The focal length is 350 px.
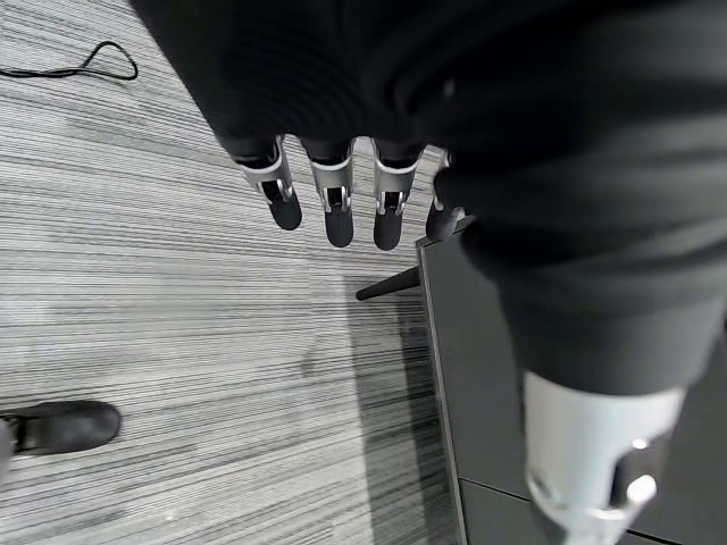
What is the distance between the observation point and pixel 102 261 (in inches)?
20.57

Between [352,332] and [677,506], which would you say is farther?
[352,332]

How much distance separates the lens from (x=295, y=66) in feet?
0.223

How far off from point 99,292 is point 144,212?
0.140 meters

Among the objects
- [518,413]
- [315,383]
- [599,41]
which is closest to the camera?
[599,41]

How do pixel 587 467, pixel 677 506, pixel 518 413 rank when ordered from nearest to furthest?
pixel 587 467, pixel 677 506, pixel 518 413

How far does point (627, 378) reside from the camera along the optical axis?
0.205 ft

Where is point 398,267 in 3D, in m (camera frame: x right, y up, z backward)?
(0.061, 0.062, -0.845)

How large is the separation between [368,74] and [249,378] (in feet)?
2.000

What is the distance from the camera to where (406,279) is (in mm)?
642

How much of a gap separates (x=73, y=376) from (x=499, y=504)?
0.591 m

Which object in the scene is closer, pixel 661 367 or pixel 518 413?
pixel 661 367

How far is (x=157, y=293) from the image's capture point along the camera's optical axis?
1.816 ft

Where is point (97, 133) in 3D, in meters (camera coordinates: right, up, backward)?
(-0.427, 0.249, -0.551)

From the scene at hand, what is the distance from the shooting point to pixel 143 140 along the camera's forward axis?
58.7 cm

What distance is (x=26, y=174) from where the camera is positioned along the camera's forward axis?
1.625ft

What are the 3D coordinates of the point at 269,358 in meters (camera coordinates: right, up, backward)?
(-0.182, -0.115, -0.633)

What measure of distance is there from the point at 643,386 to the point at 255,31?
0.092m

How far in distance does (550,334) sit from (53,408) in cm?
60.3

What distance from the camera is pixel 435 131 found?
0.063 meters

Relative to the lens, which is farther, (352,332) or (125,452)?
(352,332)

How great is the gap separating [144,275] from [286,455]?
37.8cm

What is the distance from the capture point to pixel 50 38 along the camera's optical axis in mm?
537
